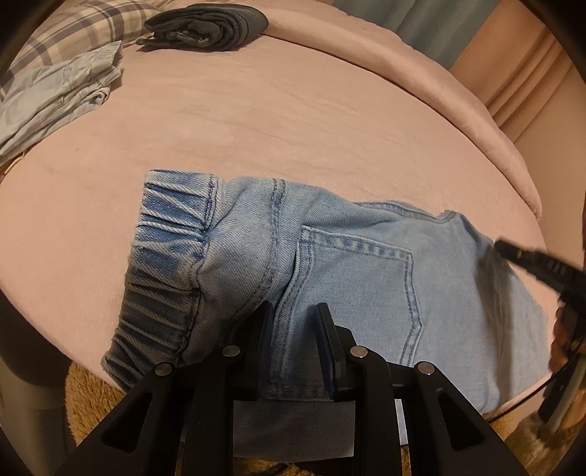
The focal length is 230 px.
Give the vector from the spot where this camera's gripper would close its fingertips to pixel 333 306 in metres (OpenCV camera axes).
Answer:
(0.020, -0.006, -0.010)

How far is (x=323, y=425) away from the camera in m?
0.09

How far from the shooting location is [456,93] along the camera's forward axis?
1.290 ft

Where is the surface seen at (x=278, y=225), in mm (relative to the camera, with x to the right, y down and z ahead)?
(-8, -13, 117)

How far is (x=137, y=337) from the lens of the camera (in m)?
0.08

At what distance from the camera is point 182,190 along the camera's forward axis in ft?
0.31

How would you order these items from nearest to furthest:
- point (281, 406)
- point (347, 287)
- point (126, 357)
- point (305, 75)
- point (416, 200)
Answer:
point (126, 357) → point (281, 406) → point (347, 287) → point (416, 200) → point (305, 75)

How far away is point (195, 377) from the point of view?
0.06 metres

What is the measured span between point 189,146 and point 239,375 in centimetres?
16.2

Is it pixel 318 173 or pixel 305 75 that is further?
pixel 305 75

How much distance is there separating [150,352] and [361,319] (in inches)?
4.27

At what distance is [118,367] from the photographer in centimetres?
7.1

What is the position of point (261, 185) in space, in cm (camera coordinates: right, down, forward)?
(-1.8, -3.5, 12.1)

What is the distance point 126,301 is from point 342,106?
0.949 feet

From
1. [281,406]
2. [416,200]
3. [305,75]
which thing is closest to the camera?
[281,406]

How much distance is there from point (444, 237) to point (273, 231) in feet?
0.53

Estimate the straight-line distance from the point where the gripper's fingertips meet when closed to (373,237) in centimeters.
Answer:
7.0

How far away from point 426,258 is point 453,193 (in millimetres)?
156

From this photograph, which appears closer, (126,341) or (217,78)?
(126,341)

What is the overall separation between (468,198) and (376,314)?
0.26 meters

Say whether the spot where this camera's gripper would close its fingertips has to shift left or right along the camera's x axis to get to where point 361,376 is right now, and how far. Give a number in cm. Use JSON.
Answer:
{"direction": "right", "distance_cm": 2.1}

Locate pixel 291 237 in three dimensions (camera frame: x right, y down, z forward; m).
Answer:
(-0.002, -0.007, 0.120)

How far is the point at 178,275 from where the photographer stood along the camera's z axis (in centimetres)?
8.5

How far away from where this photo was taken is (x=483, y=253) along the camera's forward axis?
0.650 feet

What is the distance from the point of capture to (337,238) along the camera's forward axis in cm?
13.4

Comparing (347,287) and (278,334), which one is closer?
(278,334)

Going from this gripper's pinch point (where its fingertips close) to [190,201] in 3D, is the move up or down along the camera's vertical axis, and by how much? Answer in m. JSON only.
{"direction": "up", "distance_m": 0.057}
